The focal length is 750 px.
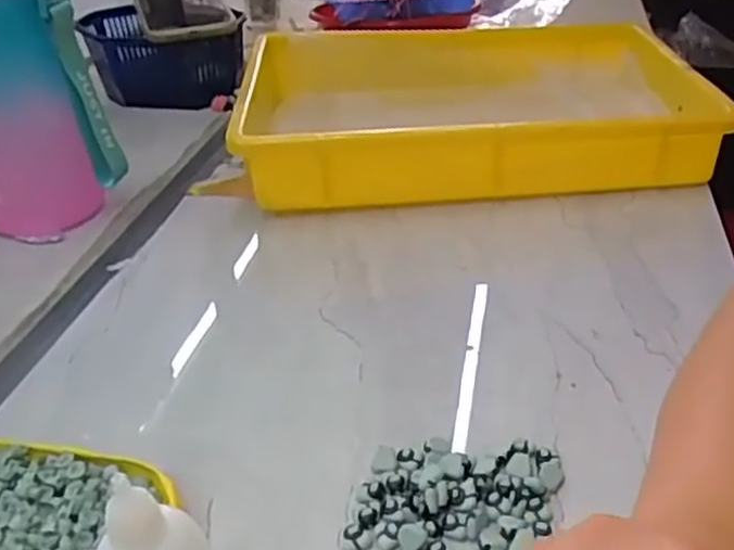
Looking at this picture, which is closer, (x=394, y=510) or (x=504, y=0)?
(x=394, y=510)

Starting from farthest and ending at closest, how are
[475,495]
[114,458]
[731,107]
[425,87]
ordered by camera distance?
[425,87]
[731,107]
[114,458]
[475,495]

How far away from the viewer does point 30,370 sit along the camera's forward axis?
44.5 cm

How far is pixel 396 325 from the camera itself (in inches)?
17.69

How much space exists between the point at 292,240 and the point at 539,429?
234 millimetres

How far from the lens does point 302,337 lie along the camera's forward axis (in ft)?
1.461

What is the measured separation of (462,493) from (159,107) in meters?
0.535

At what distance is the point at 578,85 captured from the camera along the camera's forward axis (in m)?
0.716

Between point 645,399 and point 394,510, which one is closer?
point 394,510

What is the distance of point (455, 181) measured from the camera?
535 mm

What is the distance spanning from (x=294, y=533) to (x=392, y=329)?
13.7 centimetres

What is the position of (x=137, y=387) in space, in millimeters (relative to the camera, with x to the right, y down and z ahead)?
(-114, 56, 411)

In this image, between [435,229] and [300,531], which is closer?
[300,531]

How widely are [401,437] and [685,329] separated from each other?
0.592 feet

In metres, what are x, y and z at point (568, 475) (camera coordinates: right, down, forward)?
(0.093, 0.092, 0.347)

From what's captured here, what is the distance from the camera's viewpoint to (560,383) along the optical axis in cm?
39.7

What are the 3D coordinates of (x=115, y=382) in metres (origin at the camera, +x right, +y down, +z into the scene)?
(-0.126, 0.053, 0.416)

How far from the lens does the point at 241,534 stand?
0.347m

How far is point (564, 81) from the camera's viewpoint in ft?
2.341

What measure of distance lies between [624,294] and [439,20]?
45.7cm

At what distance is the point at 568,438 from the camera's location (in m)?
0.364

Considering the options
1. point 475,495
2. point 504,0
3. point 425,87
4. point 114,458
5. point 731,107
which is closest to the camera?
point 475,495

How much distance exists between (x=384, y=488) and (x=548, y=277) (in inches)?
7.27
